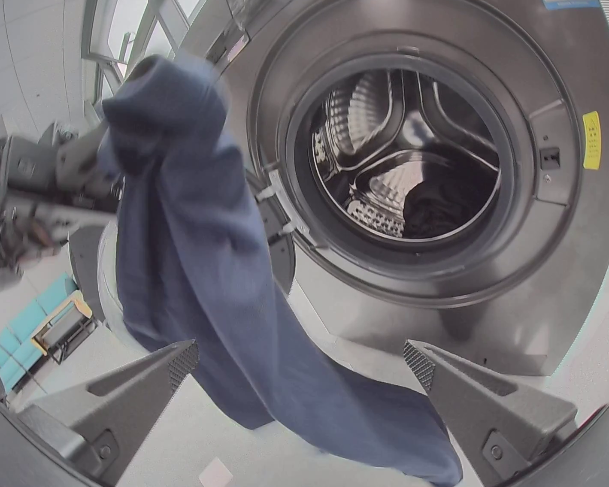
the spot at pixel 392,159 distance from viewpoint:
518 mm.
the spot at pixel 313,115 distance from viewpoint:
310 mm.
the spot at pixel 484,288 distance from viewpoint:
272 mm.
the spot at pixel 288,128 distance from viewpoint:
297 mm.
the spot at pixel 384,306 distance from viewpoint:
442 mm.
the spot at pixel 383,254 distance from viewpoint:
391 mm.
